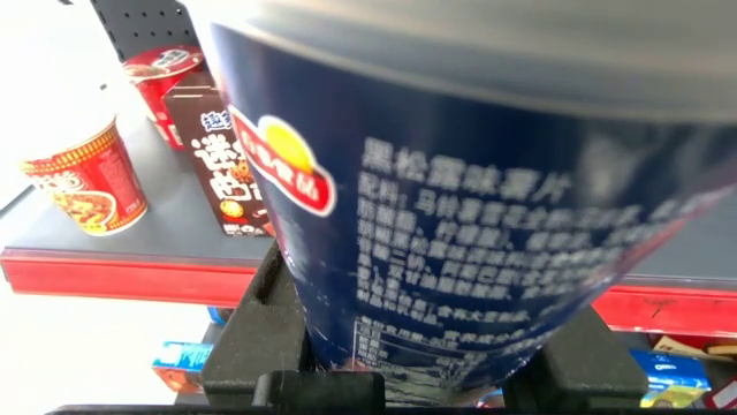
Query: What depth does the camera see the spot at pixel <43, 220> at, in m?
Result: 0.396 m
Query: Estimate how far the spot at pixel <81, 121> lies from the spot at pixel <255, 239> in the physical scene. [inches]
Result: 7.3 in
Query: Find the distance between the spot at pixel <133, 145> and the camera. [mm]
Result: 501 mm
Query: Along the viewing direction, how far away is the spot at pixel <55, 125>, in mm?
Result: 330 mm
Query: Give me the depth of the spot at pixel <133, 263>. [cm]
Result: 35.6 cm
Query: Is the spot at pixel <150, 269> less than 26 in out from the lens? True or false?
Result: true
